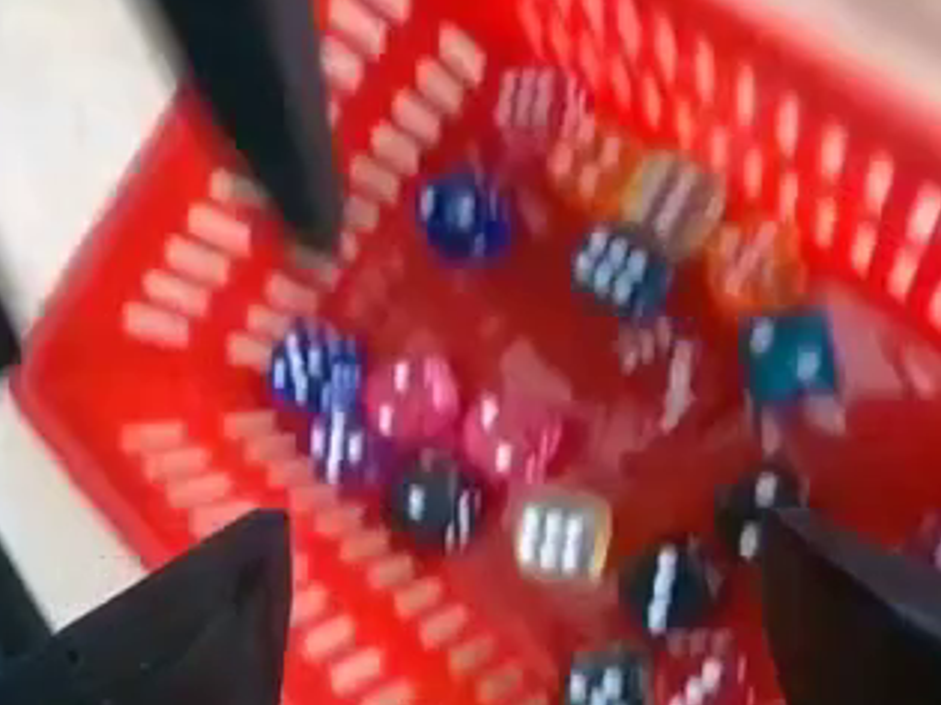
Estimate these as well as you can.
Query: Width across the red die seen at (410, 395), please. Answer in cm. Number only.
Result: 1.8
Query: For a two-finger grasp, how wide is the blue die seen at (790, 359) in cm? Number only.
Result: 1.3
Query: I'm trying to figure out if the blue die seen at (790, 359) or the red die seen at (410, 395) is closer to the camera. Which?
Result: blue die
